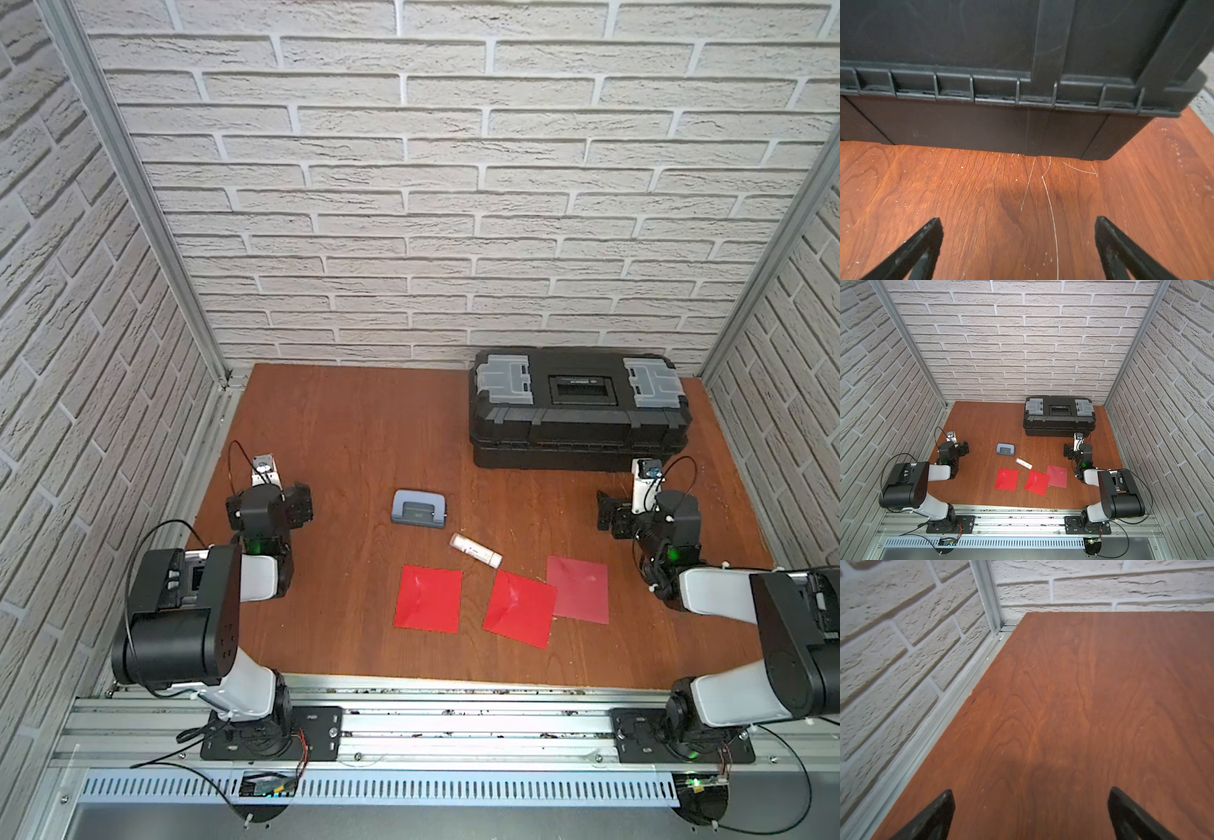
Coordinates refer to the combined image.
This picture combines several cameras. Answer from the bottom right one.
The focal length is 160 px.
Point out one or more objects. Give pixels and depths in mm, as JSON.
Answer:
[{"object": "table", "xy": [1127, 705], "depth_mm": 211}]

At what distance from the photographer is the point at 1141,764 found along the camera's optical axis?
16.1 centimetres

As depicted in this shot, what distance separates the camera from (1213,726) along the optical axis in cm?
17.2

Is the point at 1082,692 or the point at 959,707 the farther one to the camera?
the point at 959,707

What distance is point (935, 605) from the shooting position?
0.918 feet

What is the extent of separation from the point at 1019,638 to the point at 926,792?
31.2 cm

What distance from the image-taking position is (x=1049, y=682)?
265 mm

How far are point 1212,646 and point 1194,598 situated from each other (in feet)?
0.489

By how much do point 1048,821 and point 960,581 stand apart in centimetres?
40.0

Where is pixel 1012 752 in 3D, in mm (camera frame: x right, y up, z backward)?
(-17, -62, -197)

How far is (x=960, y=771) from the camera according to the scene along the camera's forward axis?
19.5 centimetres

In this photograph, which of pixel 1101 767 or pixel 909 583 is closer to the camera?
pixel 1101 767

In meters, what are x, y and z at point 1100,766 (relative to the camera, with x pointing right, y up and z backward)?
(0.080, -0.068, -0.168)

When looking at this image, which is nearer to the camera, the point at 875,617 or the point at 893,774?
the point at 875,617

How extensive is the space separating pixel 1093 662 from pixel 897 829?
33.9cm

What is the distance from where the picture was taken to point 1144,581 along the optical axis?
33.8 cm

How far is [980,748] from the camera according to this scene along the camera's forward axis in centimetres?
20.9

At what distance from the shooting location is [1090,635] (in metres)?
0.331
